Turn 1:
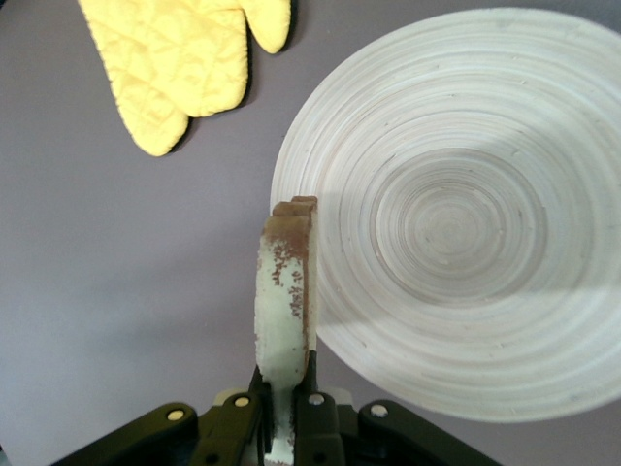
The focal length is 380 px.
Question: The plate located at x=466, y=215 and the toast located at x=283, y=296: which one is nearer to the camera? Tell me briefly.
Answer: The toast, it seems.

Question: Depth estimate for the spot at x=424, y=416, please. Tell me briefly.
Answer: Close to 14.7 in.

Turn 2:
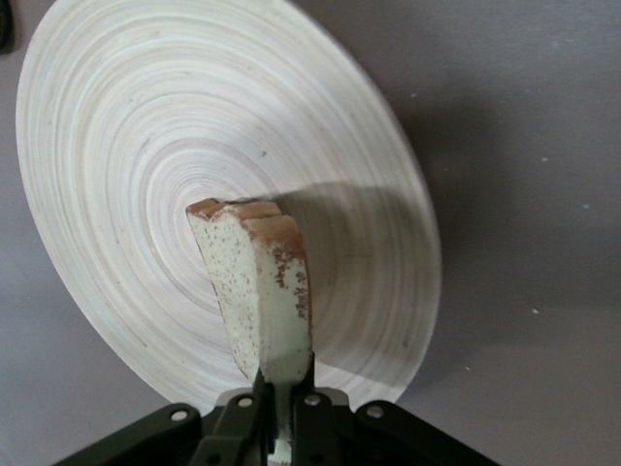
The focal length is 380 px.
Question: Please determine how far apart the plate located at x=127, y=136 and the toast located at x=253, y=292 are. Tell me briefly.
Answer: 7.1 in or so.

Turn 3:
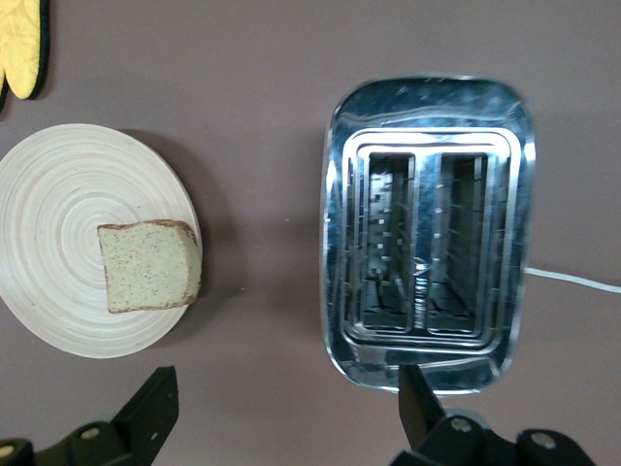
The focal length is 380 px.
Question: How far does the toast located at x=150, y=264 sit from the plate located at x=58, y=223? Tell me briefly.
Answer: Just about 6.1 in.

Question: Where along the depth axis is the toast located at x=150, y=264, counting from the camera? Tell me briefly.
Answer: It's roughly 18.4 in from the lens.

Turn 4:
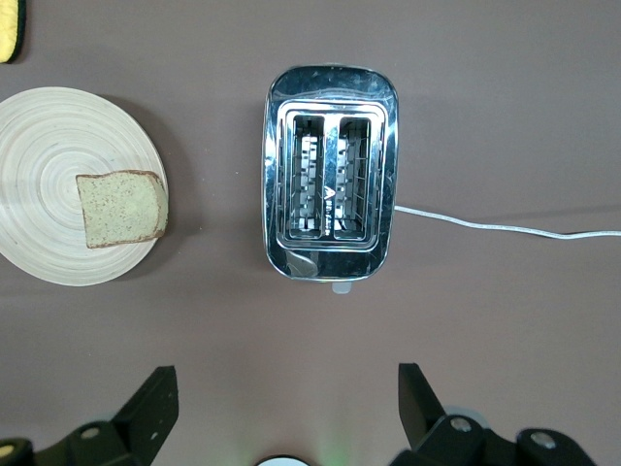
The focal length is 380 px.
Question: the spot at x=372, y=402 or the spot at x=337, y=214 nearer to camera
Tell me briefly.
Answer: Looks like the spot at x=337, y=214.

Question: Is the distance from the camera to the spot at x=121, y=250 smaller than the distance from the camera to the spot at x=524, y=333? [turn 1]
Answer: No

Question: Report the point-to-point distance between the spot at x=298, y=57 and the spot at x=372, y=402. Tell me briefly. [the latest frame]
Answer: They're about 23.7 in apart.

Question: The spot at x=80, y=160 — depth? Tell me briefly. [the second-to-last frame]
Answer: 18.6 in or so.

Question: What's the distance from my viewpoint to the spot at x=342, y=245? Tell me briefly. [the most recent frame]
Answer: The depth is 17.5 in.

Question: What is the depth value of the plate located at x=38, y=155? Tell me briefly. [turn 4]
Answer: Somewhere near 22.9 in.

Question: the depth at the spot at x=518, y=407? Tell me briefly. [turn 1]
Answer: 11.4 in or so.

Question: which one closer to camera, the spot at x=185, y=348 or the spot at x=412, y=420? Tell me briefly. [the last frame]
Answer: Should be the spot at x=412, y=420.

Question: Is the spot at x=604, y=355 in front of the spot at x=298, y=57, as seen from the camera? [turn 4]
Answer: No

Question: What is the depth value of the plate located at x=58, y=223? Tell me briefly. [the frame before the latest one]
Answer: 19.8 in or so.

